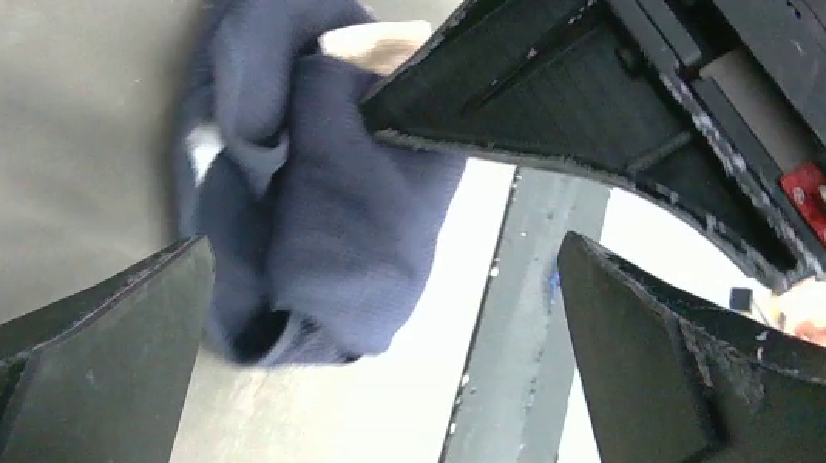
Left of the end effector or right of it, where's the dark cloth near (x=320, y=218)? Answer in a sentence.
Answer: The dark cloth near (x=320, y=218) is positioned to the gripper's left.
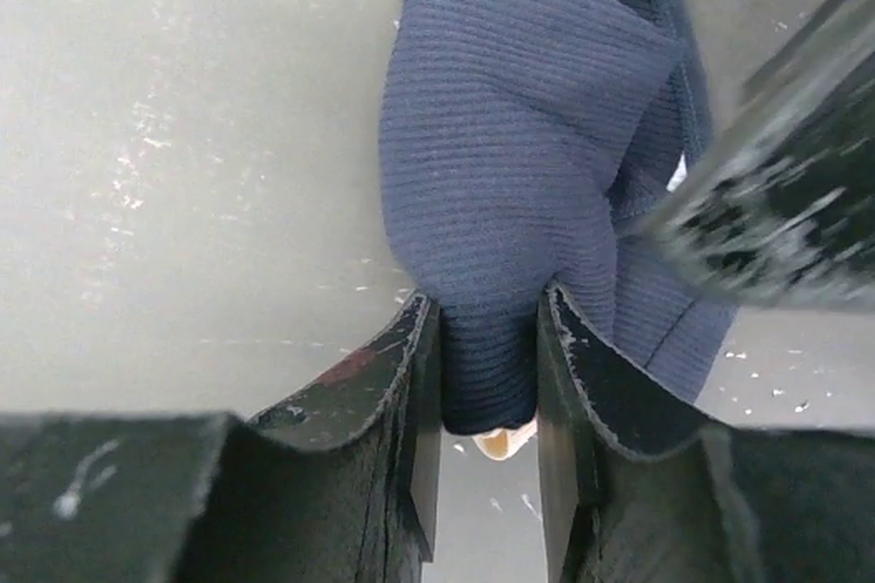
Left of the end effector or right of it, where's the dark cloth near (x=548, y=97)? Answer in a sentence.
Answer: The dark cloth near (x=548, y=97) is positioned to the gripper's right.
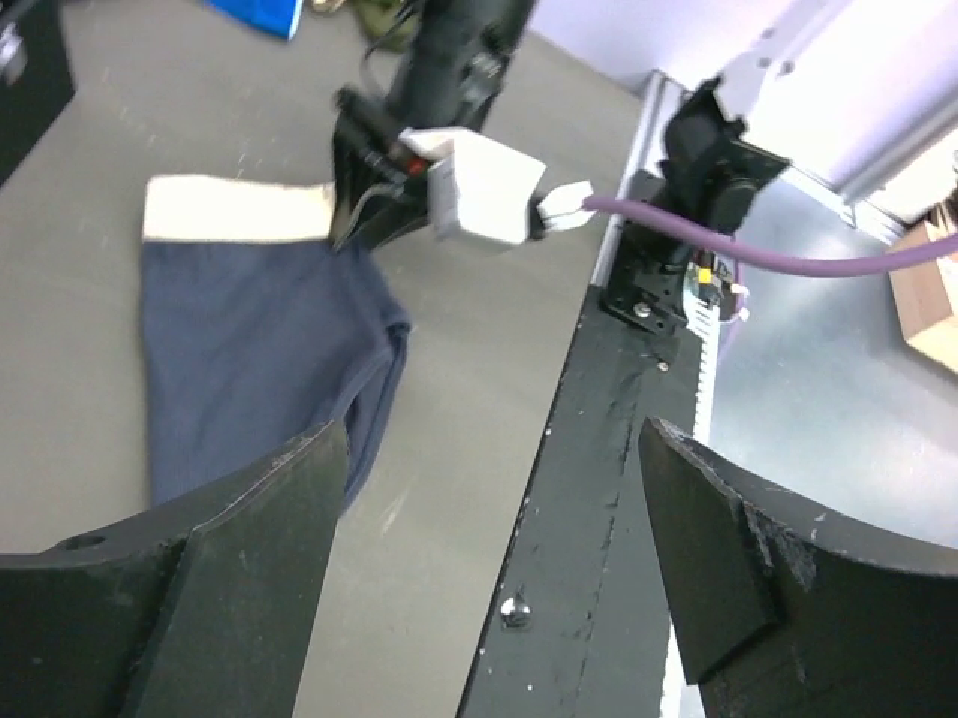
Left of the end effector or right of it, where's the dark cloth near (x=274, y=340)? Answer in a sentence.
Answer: The dark cloth near (x=274, y=340) is positioned to the gripper's left.
